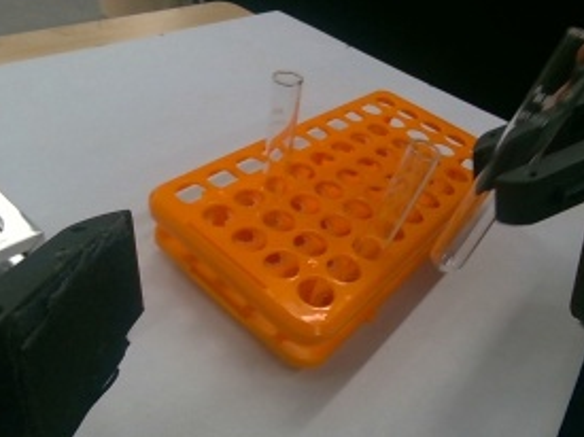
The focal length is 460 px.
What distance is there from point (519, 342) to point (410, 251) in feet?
0.321

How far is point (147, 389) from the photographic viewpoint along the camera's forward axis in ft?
0.718

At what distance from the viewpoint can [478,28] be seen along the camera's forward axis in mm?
1019

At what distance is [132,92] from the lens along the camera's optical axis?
1.363 ft

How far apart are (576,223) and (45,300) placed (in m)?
0.420

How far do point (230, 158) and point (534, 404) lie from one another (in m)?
0.223

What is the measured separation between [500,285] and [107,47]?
42.7 cm

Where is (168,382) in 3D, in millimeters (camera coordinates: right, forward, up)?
(-59, 223, -79)

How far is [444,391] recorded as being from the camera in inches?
9.57

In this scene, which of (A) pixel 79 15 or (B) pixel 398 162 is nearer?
(B) pixel 398 162

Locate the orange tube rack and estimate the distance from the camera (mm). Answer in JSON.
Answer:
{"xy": [304, 232], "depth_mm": 246}

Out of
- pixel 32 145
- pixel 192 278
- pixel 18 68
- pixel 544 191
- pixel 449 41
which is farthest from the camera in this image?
pixel 449 41

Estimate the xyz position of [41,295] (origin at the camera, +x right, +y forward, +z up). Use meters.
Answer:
(-0.035, 0.066, -0.011)

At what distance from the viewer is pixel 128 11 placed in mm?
2034

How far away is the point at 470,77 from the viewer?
1074 mm

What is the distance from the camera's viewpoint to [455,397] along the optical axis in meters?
0.241

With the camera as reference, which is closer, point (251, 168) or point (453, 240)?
point (453, 240)

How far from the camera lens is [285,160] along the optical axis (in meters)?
0.261
